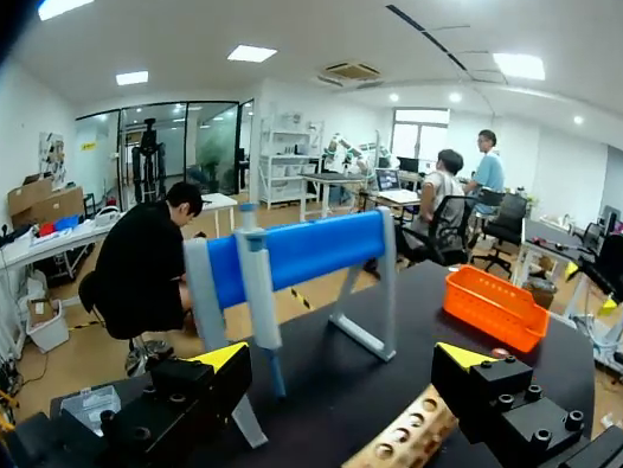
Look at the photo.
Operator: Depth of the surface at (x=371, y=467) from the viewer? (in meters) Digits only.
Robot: 0.16
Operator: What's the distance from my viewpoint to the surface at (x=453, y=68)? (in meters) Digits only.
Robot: 2.54
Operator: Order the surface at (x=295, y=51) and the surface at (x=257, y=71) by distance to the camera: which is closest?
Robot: surface at (x=295, y=51)
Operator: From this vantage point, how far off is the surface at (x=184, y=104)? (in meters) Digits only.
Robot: 4.49
